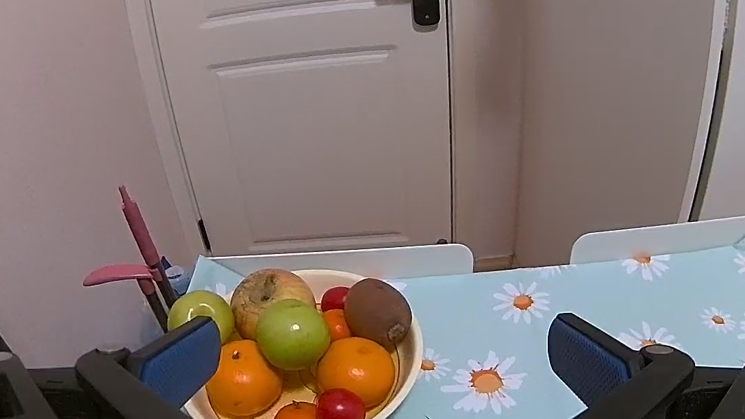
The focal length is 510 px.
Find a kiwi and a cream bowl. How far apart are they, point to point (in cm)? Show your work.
Kiwi: pixel (379, 313), depth ≈ 39.1 cm
Cream bowl: pixel (406, 367), depth ≈ 37.8 cm
Difference in the image plane ≈ 4.5 cm
Depth difference = 39.1 - 37.8 = 1.3 cm
Distance = √(difference in the image plane² + depth difference²) = √(4.5² + 1.3²) = 4.7 cm
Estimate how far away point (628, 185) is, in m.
0.72
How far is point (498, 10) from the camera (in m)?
1.18
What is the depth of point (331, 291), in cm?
44.8
